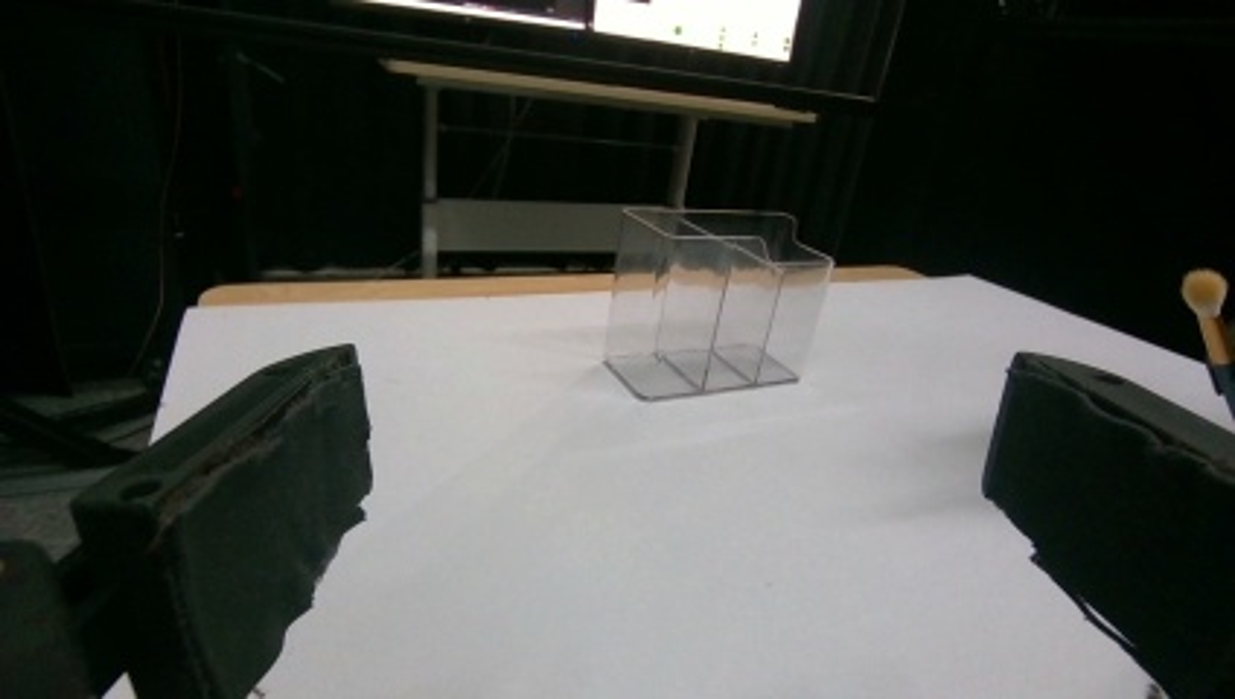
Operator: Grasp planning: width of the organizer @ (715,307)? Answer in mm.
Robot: around 133 millimeters
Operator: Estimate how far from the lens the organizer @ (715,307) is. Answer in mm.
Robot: around 370 millimeters
